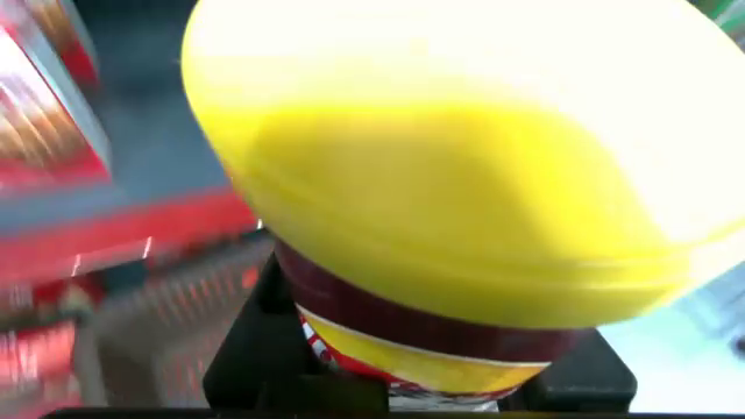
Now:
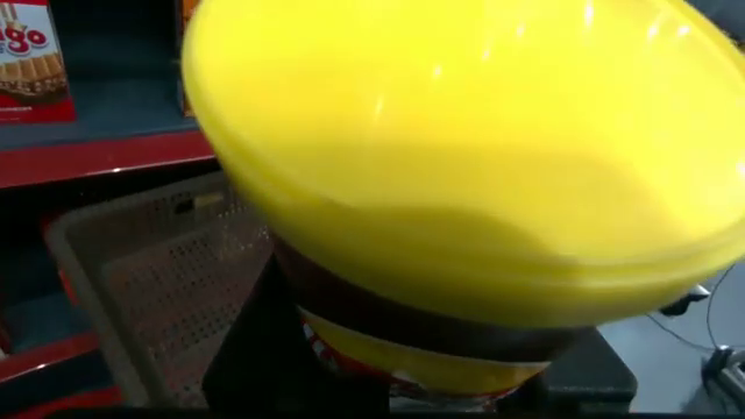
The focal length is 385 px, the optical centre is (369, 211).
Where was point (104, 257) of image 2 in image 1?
[155, 348]
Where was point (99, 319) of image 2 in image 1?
out of view
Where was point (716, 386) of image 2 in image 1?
out of view
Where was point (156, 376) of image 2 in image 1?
out of view
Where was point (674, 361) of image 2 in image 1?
out of view
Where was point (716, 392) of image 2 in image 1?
out of view
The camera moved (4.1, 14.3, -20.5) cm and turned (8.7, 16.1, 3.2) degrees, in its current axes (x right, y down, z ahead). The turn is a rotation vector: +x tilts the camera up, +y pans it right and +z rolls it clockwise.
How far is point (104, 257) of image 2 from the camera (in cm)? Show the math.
In image 1: (155, 348)
Lens distortion: small
Corrected for the turn = (155, 348) rotated by (-8.7, -16.1, -3.2) degrees = (-34, 484)
Disparity in y = 484 - 257 = 227 px
Pixels from centre = 484 - 211 = 273 px
Depth = (focal length × move down - pixels from centre × move ahead) / disparity = (385 × 14.3 - 273 × (-20.5)) / 227 = (5505.5 - (-5596.5)) / 227 = 11102 / 227 = 48.9 cm
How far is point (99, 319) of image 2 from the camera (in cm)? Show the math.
In image 1: out of view, so can't triangulate
Depth ≈ 38.3 cm
